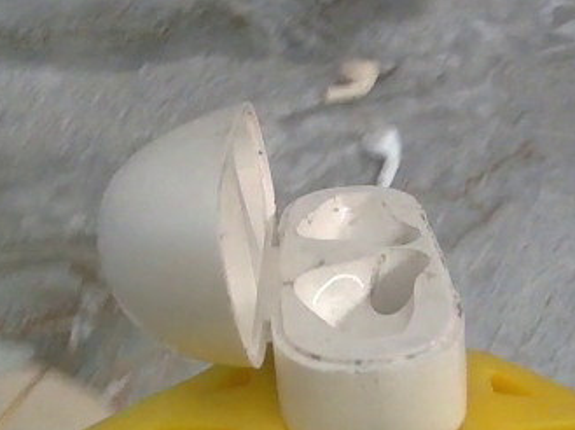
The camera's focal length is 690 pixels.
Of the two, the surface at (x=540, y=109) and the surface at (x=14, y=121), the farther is the surface at (x=540, y=109).
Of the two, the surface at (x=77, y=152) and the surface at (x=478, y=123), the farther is the surface at (x=478, y=123).
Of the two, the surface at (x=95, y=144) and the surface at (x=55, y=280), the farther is the surface at (x=95, y=144).
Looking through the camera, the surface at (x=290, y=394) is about 7 cm away.
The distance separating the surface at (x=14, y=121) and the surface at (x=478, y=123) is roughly 21 cm.
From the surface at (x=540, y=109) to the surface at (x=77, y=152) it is 23 cm.
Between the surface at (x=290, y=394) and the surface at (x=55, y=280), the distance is 18 cm.
